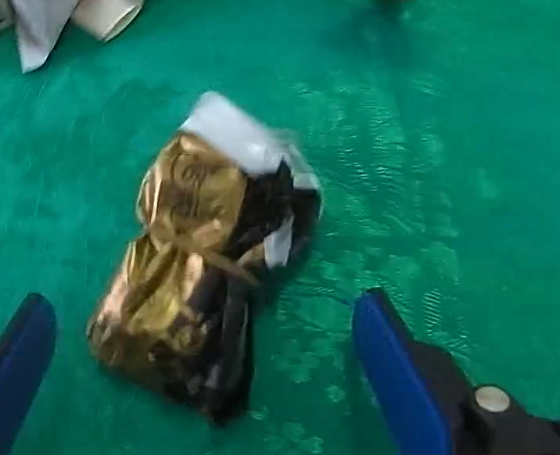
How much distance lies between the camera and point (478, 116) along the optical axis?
0.169 metres

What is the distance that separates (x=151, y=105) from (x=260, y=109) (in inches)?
1.64

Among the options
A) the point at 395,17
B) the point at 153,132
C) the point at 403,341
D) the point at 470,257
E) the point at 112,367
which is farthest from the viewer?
the point at 395,17

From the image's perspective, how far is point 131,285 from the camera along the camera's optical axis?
119mm

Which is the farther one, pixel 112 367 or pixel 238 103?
pixel 238 103

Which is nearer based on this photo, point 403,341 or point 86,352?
point 403,341

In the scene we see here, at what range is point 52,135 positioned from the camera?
0.169 meters

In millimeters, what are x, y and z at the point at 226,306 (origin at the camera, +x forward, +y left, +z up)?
(118, 13, -20)

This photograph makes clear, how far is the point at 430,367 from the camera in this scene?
3.63 inches

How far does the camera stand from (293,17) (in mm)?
195

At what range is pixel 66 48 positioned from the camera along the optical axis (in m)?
0.192

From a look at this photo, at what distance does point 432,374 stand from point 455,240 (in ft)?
0.221

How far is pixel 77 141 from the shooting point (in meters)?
0.167

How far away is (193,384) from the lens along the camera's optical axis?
11.6 centimetres

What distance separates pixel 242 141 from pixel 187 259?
0.035 m

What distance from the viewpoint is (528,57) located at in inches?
7.28

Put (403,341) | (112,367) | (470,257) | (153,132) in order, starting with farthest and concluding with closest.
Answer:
1. (153,132)
2. (470,257)
3. (112,367)
4. (403,341)

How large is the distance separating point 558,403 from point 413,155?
0.317ft

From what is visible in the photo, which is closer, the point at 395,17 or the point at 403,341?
the point at 403,341

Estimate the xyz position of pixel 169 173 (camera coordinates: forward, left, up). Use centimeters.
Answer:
(12.5, 2.9, 1.4)

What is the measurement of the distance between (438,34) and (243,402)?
0.541ft

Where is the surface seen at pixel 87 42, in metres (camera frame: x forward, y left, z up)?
(0.193, 0.085, 0.083)

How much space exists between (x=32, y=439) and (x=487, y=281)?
0.144 meters
